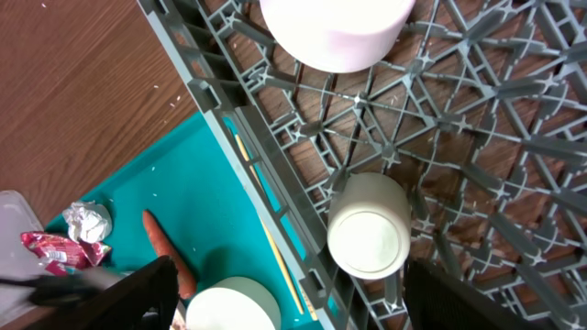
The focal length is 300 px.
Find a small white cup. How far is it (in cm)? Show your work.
Location: (370, 207)
Edge pixels: (328, 226), (409, 226)
Size in pixels = 409 − 328 = 81 px
Actual size ≈ 5.5 cm
Distance from the camera = focal length × actual size ÷ size in pixels = 300 × 5.5 ÷ 81 = 20.4 cm
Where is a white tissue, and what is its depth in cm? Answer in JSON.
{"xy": [86, 215], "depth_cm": 39.2}
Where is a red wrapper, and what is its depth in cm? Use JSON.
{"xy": [68, 253], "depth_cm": 44.4}
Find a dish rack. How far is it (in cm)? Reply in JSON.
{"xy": [453, 142], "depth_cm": 28.2}
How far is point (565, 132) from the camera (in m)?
0.248
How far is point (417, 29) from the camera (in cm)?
26.4
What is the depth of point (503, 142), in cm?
26.9
